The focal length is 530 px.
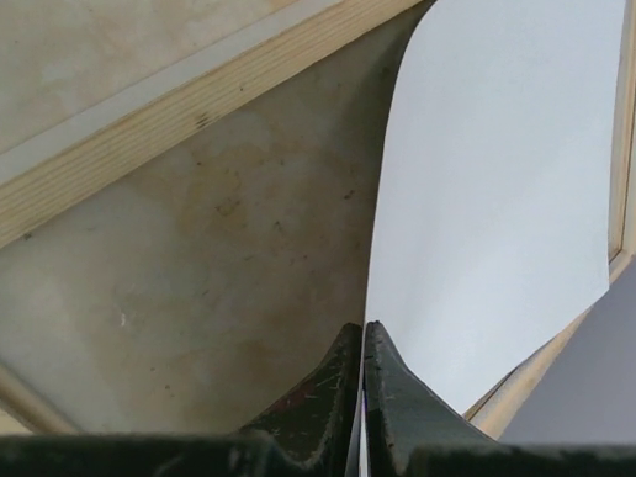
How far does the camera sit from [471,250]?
1.058ft

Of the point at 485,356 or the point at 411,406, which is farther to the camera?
the point at 485,356

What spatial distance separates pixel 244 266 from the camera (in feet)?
0.752

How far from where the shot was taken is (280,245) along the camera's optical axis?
0.777 feet

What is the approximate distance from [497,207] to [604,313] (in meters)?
0.322

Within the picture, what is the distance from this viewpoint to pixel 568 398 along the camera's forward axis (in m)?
0.520

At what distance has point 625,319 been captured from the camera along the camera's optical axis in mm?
539

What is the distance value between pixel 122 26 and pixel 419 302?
201mm

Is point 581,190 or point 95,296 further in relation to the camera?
point 581,190

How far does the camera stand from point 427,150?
0.264 m

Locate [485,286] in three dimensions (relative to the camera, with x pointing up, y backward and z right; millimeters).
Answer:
(-32, -348, 113)

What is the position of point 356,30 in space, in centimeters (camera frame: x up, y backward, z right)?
(7.6, -19.8, 1.5)

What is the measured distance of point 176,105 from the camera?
168mm

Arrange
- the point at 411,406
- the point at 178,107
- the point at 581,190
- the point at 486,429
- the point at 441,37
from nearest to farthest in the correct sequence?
the point at 411,406 < the point at 178,107 < the point at 441,37 < the point at 581,190 < the point at 486,429

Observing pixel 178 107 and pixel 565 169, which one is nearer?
pixel 178 107

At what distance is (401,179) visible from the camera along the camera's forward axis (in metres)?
0.256

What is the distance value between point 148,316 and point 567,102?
280mm

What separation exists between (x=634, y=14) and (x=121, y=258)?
1.201 feet

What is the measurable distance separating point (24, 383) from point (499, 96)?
25.4cm

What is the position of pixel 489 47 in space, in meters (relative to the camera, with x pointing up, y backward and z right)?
(0.096, -0.262, 0.086)

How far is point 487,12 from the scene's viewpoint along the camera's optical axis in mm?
248

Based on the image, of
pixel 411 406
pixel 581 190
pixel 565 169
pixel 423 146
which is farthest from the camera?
pixel 581 190

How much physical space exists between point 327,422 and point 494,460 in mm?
51
